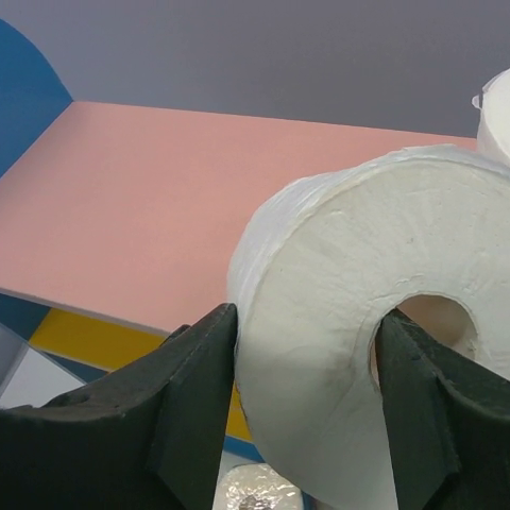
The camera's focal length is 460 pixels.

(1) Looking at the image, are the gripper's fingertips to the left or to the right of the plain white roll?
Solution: left
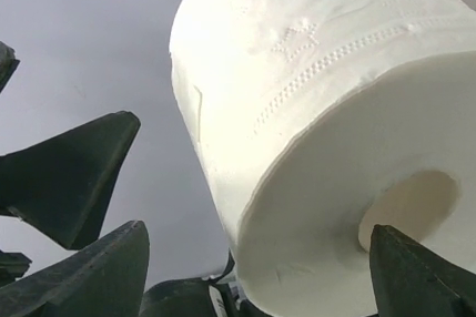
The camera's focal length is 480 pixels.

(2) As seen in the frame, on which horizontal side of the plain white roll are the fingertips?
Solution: left
